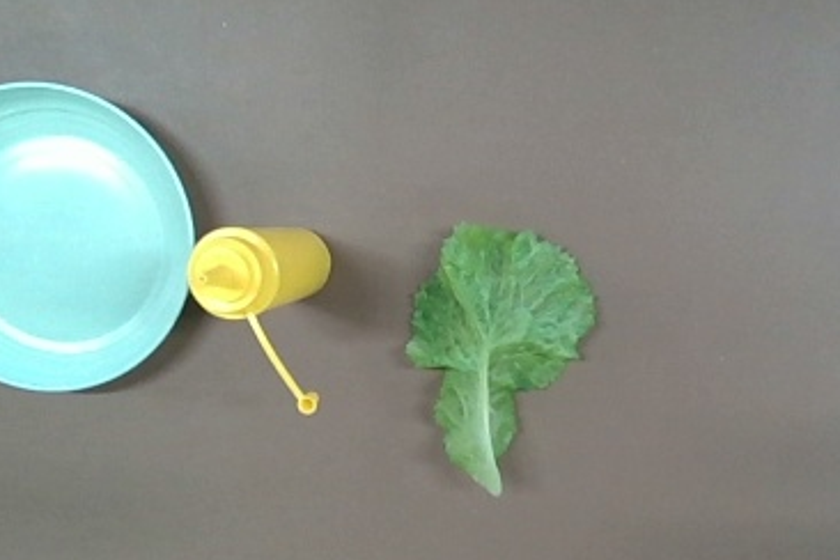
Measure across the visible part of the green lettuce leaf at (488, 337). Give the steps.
Actual span ≈ 14.2 cm
Edges: (438, 427), (545, 239)
Span in the image = sqrt((545 - 438)^2 + (427 - 239)^2) = 216 px
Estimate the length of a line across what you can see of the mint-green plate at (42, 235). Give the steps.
Actual span ≈ 19.9 cm
Edges: (42, 83), (42, 391)
Span in the image = 391 - 83 = 308 px
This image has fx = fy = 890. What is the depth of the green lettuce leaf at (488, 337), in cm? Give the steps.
Depth = focal length * actual span / span in the image = 890 * 14.2 / 216 = 58.5 cm
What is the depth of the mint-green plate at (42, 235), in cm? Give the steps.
Depth = focal length * actual span / span in the image = 890 * 19.9 / 308 = 57.5 cm
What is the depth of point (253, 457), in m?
0.616
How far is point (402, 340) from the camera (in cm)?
60.2
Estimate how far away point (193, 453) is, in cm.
61.5
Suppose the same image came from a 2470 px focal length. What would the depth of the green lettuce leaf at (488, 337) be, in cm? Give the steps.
Depth = focal length * actual span / span in the image = 2470 * 14.2 / 216 = 162.4 cm
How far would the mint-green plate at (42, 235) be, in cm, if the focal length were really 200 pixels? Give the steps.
Depth = focal length * actual span / span in the image = 200 * 19.9 / 308 = 12.9 cm
